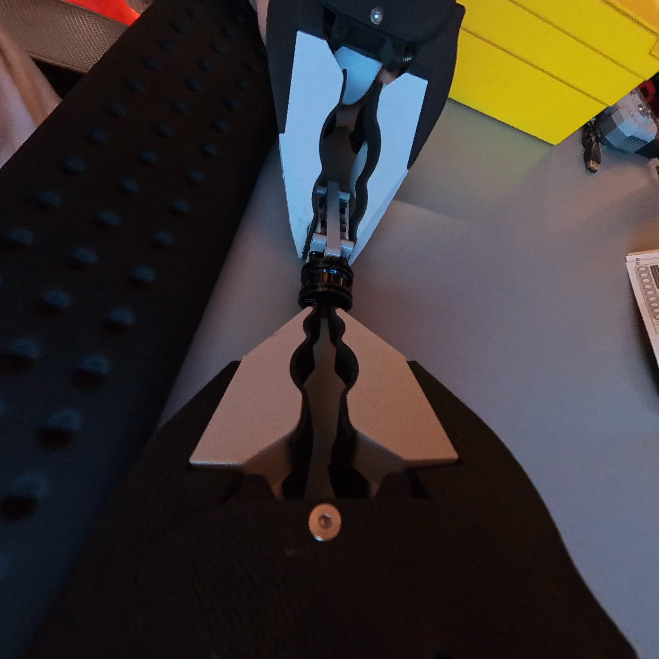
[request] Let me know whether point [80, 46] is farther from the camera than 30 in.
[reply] No
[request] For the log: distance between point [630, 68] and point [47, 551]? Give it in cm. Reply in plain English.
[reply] The Euclidean distance from point [630, 68] to point [47, 551] measures 50.4 cm.
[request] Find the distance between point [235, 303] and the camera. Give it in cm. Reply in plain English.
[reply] From the viewpoint of this photo, point [235, 303] is 15.5 cm away.
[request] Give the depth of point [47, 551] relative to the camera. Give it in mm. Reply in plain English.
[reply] Along the camera's viewing axis, point [47, 551] is 90 mm out.
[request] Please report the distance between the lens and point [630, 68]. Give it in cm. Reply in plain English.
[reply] The distance from the camera to point [630, 68] is 25.0 cm.
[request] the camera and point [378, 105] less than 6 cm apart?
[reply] No
